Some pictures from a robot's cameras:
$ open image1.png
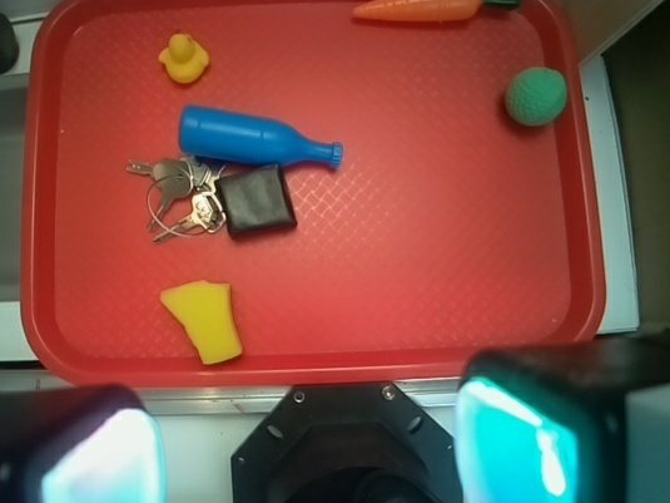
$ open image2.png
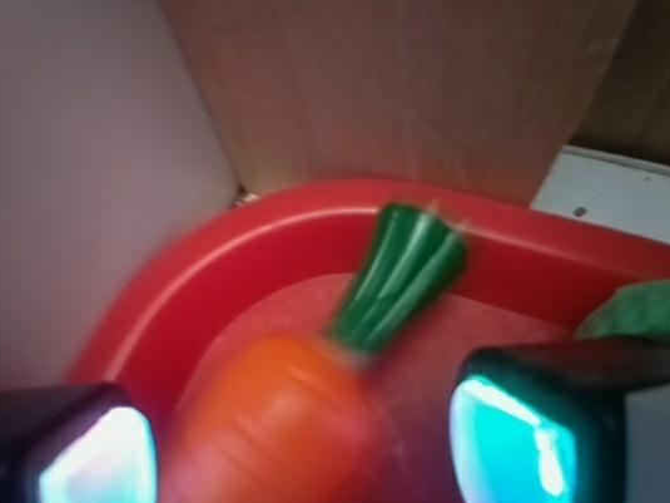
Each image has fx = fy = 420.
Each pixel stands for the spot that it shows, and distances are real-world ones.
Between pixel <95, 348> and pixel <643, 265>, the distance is 108 mm.
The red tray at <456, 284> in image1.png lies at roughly 309 mm from the camera.
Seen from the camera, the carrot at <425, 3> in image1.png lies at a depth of 310 mm.
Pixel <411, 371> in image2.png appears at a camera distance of 90 mm.
